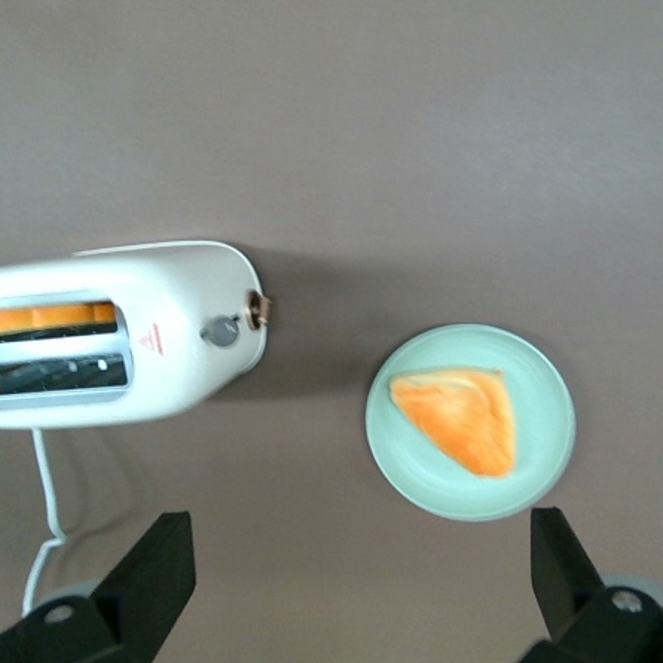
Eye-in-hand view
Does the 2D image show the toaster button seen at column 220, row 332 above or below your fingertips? In the 2D image, the toaster button seen at column 220, row 332 is above the fingertips.
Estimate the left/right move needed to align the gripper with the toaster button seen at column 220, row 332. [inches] I'd say 5.1 in to the left.
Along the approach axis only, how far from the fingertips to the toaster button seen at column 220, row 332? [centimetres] Approximately 27.8 cm.
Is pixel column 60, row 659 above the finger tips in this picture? No.
